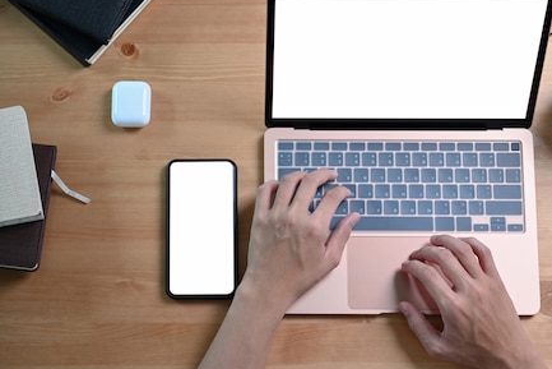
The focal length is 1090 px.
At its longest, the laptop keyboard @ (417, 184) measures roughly 0.266 m.
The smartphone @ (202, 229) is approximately 0.077 m in width.
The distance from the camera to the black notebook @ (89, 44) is 1.224 m.
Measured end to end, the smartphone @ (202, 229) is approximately 0.147 m.
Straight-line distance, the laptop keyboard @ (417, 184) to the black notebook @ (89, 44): 0.399 m.
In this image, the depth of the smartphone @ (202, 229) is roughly 1.181 m.
